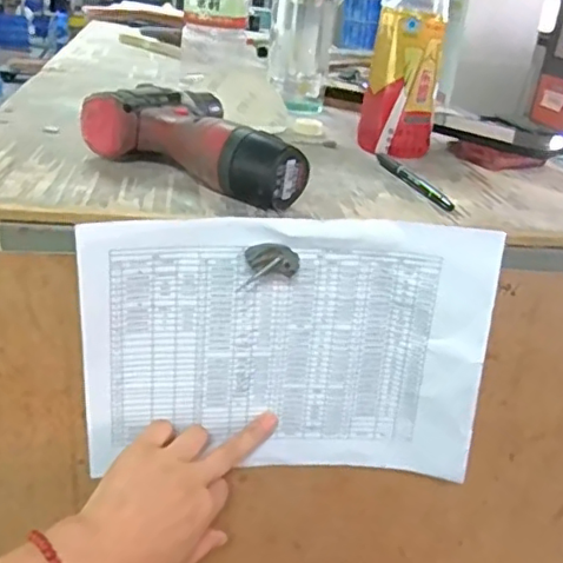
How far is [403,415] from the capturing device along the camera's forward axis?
53.0 cm

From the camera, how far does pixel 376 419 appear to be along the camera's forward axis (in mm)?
532

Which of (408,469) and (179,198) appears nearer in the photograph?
(179,198)

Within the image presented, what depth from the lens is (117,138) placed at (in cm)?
51.8

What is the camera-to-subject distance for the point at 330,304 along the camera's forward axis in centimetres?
48.9

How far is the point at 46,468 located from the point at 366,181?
0.347 meters

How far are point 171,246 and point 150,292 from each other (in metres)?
0.037

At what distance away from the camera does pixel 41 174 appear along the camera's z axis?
1.594 ft

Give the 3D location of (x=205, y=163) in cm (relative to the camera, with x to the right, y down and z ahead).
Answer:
(-5.5, -8.6, 47.7)

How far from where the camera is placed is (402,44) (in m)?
0.621

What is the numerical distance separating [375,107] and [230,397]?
0.329m

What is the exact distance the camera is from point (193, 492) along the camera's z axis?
0.456 meters

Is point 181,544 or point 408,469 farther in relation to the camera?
point 408,469

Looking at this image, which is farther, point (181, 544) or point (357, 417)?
point (357, 417)

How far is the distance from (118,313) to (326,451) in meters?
0.206

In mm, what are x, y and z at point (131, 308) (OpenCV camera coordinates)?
(-104, 18, 460)

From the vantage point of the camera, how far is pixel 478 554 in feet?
2.051

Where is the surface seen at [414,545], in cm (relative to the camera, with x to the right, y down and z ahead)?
(12.1, 24.1, 60.9)

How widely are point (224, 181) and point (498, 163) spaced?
0.326 meters

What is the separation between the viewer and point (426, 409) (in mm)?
520

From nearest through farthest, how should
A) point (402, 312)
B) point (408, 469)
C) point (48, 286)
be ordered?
point (48, 286)
point (402, 312)
point (408, 469)

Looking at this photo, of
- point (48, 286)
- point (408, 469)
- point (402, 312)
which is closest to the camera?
point (48, 286)

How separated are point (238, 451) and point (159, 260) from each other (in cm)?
15.6
